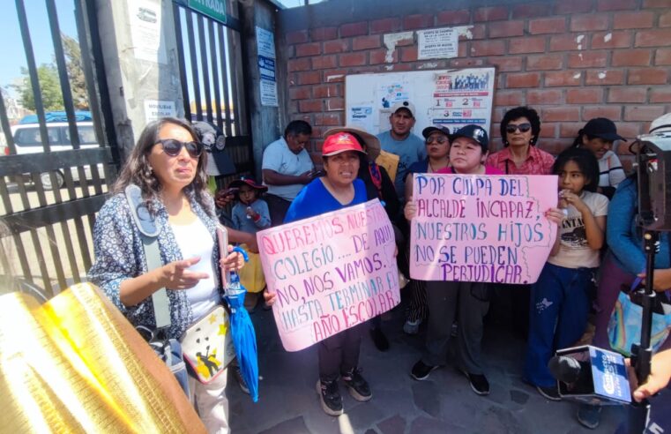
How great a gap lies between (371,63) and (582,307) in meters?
2.88

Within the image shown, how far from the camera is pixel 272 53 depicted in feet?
13.4

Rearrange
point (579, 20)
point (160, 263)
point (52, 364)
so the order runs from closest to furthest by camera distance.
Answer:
point (52, 364) → point (160, 263) → point (579, 20)

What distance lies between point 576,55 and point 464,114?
3.25 ft

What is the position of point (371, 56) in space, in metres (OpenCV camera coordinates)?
(0.37, -1.67, 3.71)

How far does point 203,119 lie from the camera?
140 inches

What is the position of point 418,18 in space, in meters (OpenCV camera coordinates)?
(0.80, -1.92, 3.45)

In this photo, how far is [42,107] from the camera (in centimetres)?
221

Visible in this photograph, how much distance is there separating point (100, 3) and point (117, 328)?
256cm

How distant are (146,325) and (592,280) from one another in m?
2.78

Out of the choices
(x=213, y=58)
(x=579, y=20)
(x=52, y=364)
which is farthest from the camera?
(x=213, y=58)

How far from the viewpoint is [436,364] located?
9.05 ft

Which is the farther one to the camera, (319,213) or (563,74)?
(563,74)

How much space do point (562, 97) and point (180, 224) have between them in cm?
332

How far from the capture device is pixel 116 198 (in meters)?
1.55

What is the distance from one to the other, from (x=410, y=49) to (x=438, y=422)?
324 centimetres

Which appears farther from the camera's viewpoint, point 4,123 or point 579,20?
point 579,20

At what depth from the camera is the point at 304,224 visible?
7.00 ft

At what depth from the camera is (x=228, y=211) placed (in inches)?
160

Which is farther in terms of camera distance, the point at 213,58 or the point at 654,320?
the point at 213,58

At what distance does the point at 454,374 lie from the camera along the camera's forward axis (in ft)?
9.19

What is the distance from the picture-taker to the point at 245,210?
11.3ft

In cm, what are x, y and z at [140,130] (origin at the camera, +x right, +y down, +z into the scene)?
(-143, -64, 262)
